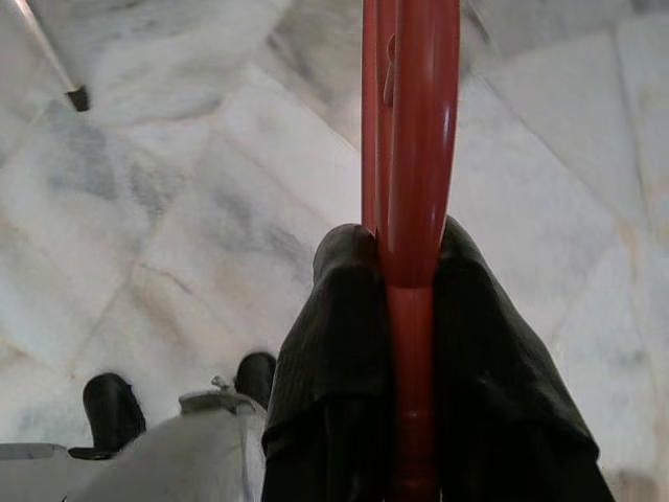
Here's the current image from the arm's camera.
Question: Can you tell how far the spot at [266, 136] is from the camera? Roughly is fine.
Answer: 67 centimeters

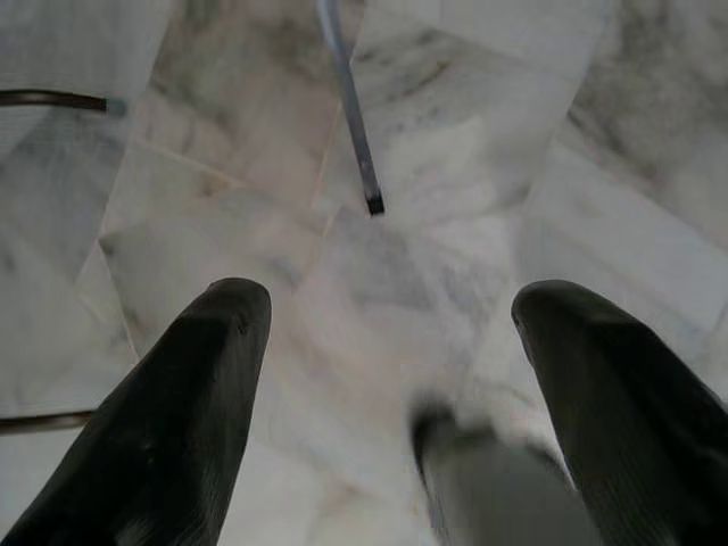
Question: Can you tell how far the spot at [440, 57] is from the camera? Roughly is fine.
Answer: 70 centimeters

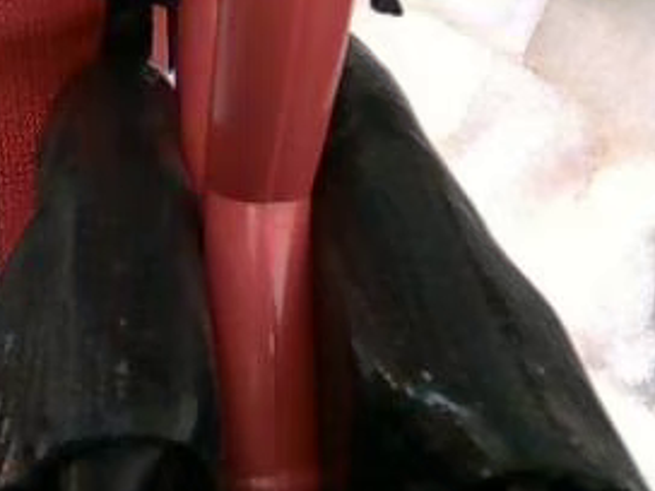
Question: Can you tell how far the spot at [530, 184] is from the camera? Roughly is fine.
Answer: 104 centimeters

